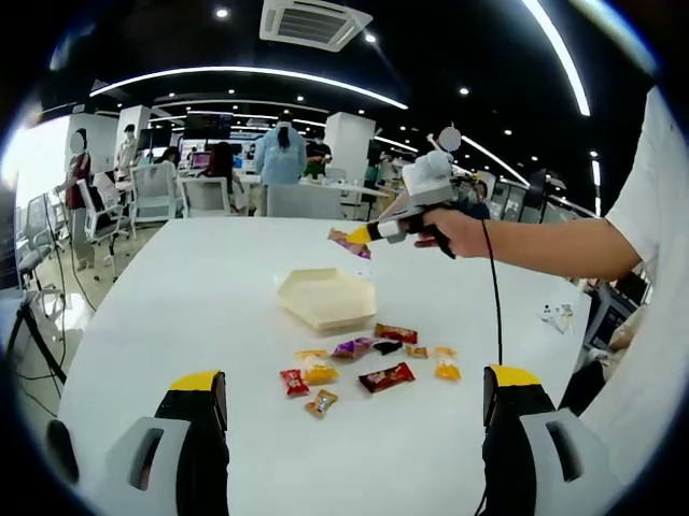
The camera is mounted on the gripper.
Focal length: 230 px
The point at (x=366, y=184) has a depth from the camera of 414.7 cm.
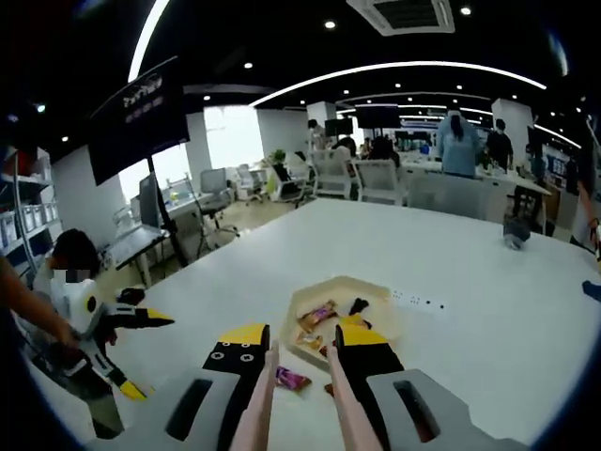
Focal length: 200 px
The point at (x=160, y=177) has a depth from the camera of 352.3 cm.
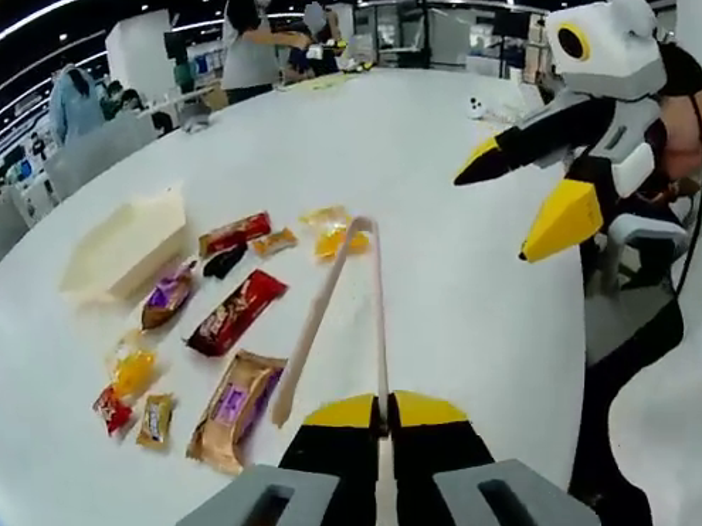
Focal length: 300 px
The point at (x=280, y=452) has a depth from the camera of 14.8 cm.
